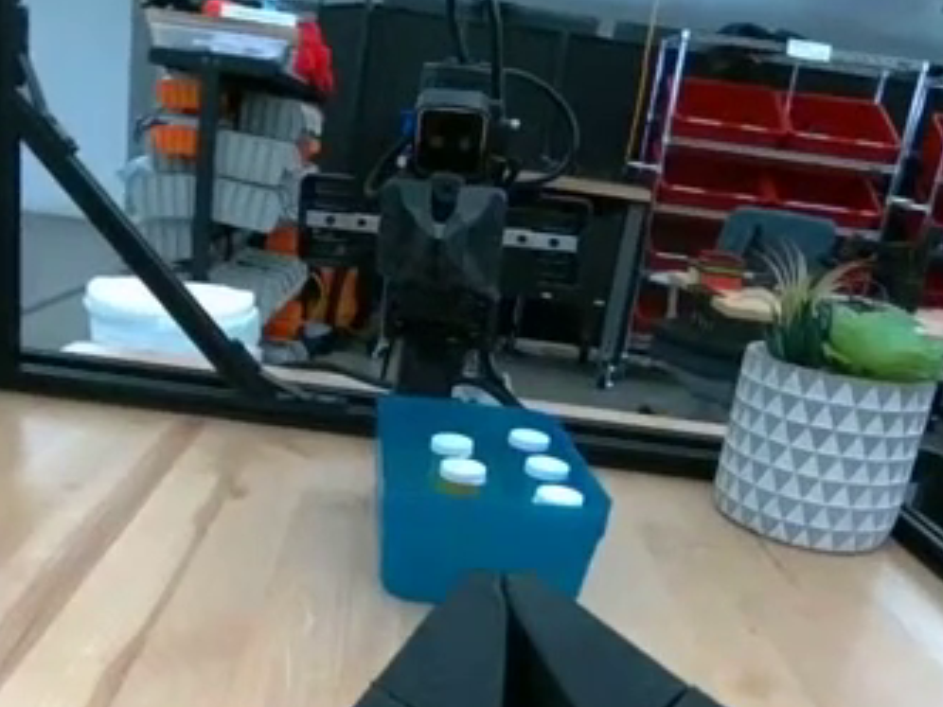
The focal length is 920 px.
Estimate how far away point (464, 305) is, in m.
0.71
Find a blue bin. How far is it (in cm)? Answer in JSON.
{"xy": [447, 532], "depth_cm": 48.4}
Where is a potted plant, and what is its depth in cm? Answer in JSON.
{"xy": [845, 370], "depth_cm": 62.3}
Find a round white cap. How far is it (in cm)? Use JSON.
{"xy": [555, 495], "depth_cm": 50.4}
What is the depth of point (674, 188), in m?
4.10
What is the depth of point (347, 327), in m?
3.54
